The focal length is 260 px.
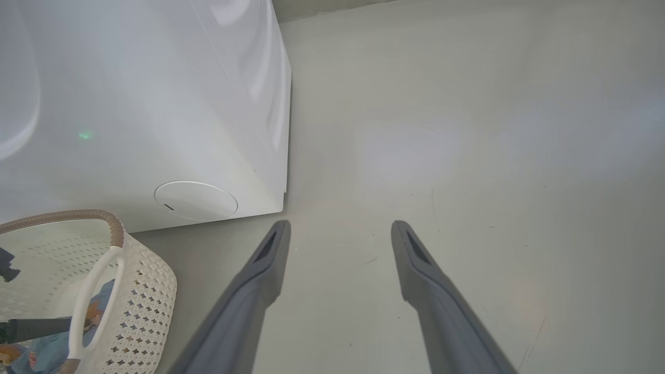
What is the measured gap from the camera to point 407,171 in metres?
0.417

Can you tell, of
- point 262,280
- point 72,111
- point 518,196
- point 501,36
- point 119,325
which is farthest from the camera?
point 501,36

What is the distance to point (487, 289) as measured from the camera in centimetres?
30.3

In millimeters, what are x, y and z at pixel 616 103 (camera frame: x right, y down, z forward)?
(505, -148, 425)

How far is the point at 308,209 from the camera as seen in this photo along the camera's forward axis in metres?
0.405

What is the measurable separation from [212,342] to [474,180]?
41.4cm

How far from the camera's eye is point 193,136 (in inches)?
9.82

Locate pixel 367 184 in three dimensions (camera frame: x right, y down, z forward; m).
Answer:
(0.057, -0.004, 0.415)

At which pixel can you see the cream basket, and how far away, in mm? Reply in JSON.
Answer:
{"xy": [140, 290], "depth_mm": 286}

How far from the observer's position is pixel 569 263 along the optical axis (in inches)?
11.86

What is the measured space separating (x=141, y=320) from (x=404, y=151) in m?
0.433

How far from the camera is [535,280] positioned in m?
0.298

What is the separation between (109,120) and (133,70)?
0.219 feet

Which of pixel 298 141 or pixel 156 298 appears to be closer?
pixel 156 298

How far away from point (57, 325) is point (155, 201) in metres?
0.187

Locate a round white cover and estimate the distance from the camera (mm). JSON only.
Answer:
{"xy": [196, 200], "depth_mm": 342}

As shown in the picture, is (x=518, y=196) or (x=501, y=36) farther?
(x=501, y=36)

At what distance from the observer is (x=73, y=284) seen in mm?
396

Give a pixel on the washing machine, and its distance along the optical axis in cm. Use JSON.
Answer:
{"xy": [145, 103], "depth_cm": 21.5}

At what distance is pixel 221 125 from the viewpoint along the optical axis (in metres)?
0.240
